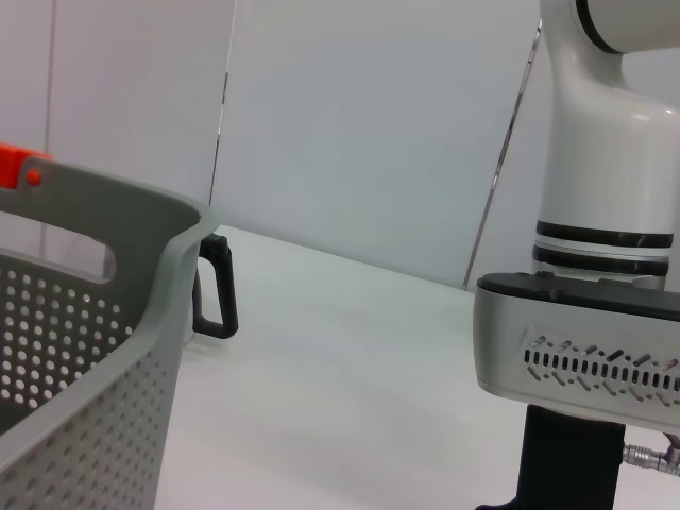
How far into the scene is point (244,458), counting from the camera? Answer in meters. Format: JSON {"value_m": 0.457}
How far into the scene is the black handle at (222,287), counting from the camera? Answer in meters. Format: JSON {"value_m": 0.553}
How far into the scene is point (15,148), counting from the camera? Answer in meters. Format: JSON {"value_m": 0.371}
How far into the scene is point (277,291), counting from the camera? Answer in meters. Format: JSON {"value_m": 0.747}
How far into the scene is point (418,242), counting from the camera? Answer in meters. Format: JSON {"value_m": 0.893}
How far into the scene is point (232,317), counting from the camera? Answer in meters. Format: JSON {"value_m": 0.568}
